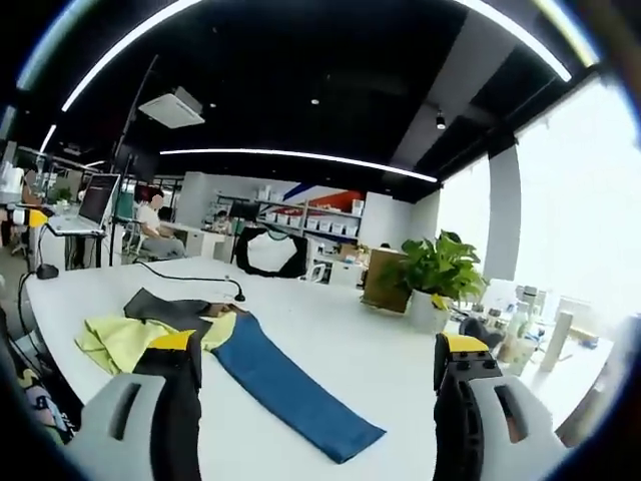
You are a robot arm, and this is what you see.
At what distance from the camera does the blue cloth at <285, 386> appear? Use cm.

27.6 cm

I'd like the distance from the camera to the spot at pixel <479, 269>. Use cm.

219.6 cm

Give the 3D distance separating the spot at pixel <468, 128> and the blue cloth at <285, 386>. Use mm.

3313 mm

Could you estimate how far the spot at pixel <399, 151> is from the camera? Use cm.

329.2 cm

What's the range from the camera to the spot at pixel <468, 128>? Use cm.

207.7 cm

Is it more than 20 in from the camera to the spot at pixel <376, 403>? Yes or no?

no

